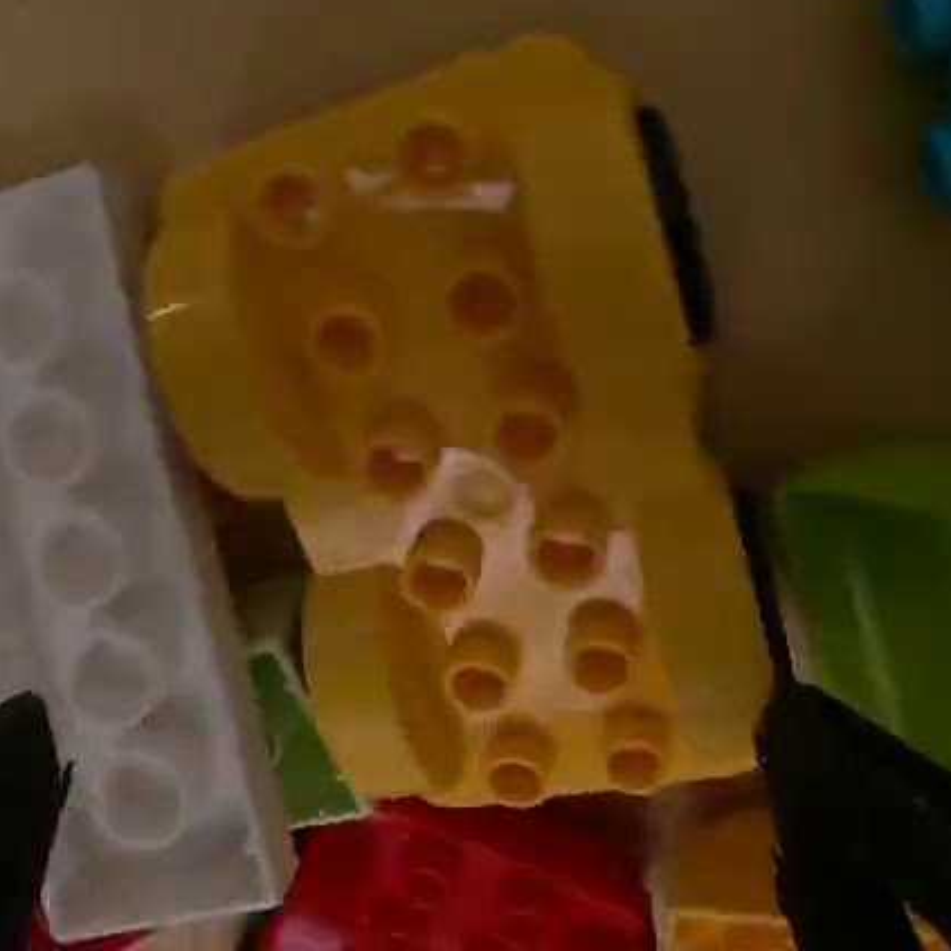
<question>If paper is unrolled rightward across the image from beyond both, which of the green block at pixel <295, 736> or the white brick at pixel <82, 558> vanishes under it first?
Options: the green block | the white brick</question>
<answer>the white brick</answer>
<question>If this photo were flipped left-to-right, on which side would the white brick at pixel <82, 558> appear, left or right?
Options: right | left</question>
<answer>right</answer>
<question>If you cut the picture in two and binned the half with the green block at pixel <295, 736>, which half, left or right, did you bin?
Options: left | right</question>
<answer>left</answer>
